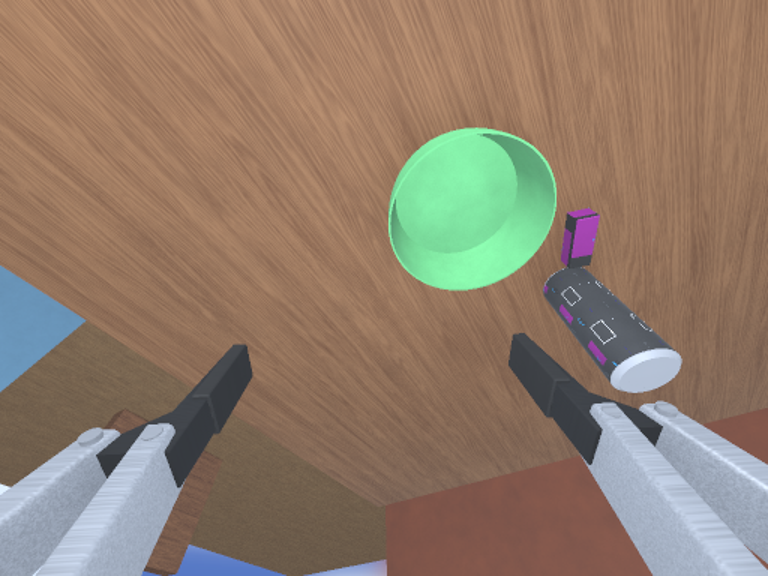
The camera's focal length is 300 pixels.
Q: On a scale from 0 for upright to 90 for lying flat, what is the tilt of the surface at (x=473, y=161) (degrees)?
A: 90
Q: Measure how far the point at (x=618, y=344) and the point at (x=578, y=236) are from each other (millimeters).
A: 109
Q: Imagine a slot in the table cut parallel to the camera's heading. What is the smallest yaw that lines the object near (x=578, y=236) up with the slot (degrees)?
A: 11
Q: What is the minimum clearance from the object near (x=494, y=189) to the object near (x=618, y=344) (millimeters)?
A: 85
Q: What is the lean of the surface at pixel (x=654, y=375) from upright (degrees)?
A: 90
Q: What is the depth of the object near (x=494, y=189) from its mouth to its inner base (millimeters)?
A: 56
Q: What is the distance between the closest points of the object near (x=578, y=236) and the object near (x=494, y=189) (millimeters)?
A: 53
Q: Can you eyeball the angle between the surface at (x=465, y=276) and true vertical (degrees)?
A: 4
